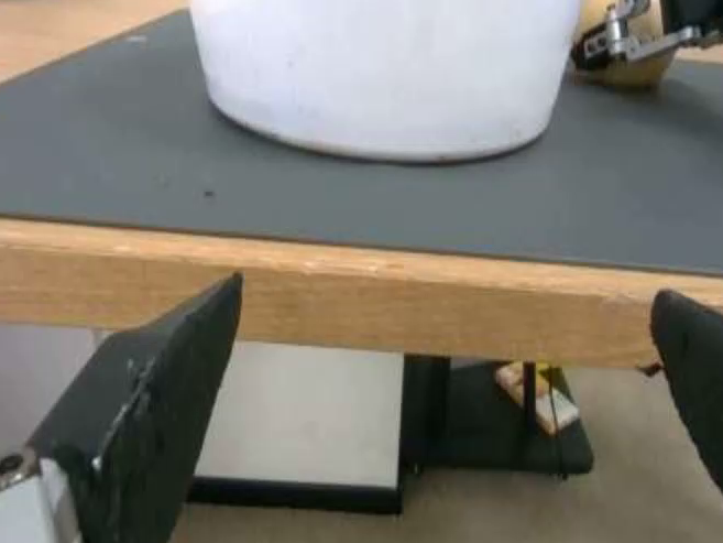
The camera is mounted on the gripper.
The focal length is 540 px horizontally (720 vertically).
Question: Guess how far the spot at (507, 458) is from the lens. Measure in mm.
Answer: Around 1142 millimetres

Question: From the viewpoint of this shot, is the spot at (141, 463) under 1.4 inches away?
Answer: Nope

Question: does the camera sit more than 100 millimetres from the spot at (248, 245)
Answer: Yep

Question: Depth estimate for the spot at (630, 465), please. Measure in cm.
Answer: Around 121 centimetres

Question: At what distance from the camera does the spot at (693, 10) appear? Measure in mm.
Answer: Around 327 millimetres

